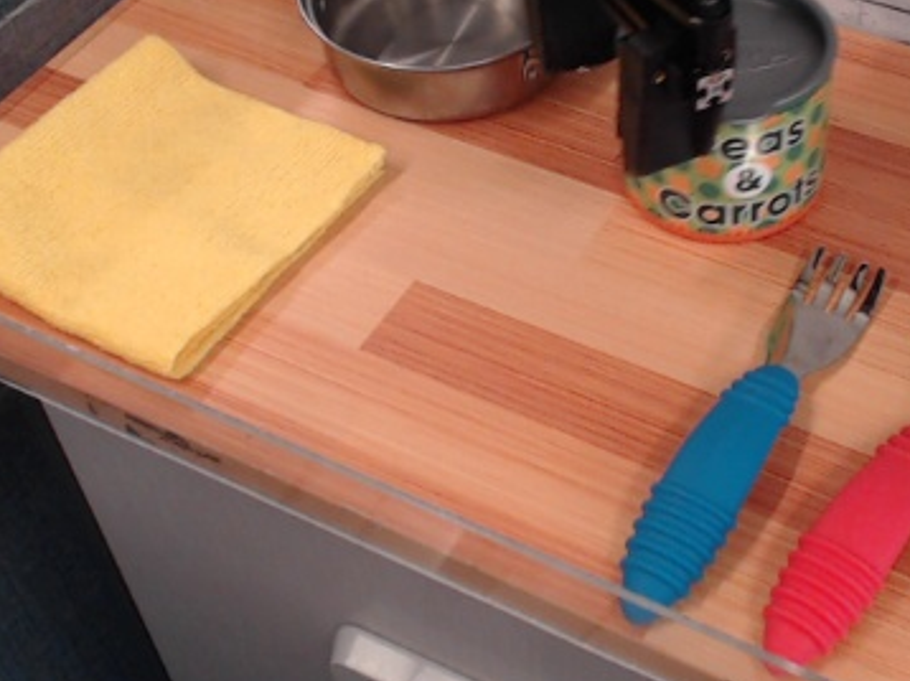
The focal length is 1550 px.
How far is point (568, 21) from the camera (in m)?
0.459
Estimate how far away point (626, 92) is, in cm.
40.9
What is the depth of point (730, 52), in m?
0.401
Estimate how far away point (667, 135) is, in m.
0.422
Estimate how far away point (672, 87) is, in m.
0.398
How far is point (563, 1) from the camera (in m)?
0.453
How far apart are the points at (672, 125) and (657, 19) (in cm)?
3.1
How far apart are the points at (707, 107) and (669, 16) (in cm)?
3.7
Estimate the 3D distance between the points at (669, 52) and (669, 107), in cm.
1.8
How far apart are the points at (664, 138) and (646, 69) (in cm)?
3.4
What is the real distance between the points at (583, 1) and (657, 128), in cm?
6.9
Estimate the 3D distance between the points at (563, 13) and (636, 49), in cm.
6.8
